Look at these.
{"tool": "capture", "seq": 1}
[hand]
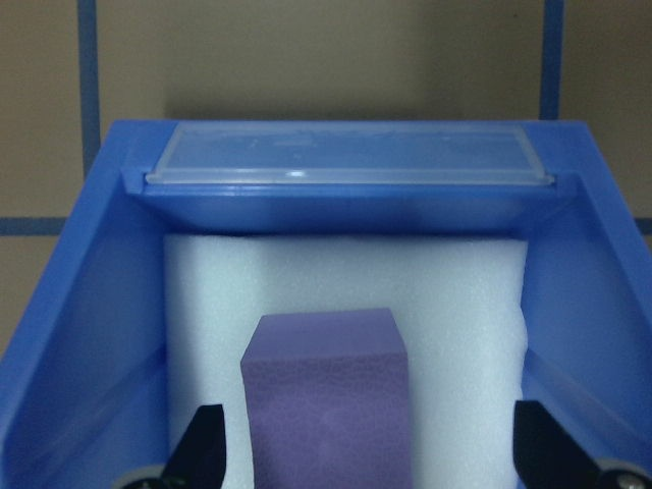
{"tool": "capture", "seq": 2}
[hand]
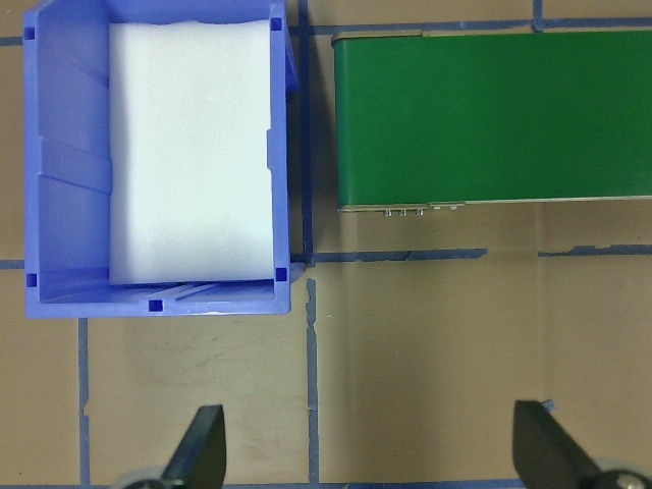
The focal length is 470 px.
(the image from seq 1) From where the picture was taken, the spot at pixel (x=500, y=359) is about 0.235 meters away.
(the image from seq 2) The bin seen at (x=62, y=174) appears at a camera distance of 0.395 meters.
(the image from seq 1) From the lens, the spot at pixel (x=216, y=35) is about 0.248 meters away.
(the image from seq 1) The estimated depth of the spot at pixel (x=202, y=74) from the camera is 0.250 meters.
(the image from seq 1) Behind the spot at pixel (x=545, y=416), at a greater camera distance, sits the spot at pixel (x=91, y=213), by 0.050 meters.
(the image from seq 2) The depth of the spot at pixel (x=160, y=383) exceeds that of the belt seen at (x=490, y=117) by 0.076 meters.
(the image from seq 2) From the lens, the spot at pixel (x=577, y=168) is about 0.419 meters away.
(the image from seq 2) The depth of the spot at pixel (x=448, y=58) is 0.421 meters.
